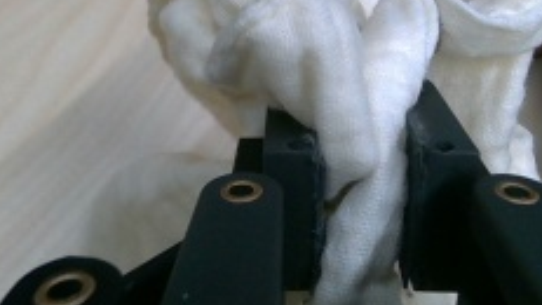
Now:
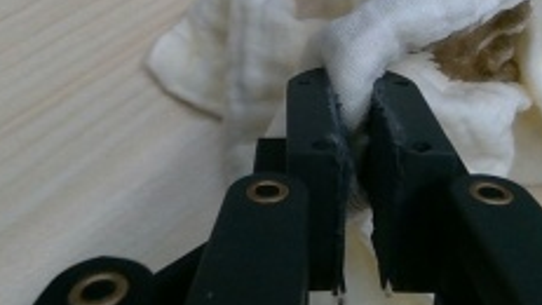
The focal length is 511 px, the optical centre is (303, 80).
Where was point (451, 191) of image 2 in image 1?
on the gripper
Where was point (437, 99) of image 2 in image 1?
hidden
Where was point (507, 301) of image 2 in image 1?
on the gripper
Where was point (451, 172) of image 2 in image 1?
on the gripper
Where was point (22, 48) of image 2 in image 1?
out of view
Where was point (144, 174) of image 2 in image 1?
out of view
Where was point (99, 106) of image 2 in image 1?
out of view
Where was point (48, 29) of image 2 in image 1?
out of view
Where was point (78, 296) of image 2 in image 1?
on the gripper
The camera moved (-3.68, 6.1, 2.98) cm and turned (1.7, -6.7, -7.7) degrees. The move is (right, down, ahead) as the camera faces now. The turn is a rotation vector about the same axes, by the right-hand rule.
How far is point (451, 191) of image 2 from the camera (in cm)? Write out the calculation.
Match in image 1: it moves with the camera, so can't triangulate
Depth: about 7.1 cm
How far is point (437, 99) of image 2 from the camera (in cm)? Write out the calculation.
Match in image 1: hidden, so can't triangulate
Depth: about 10.7 cm
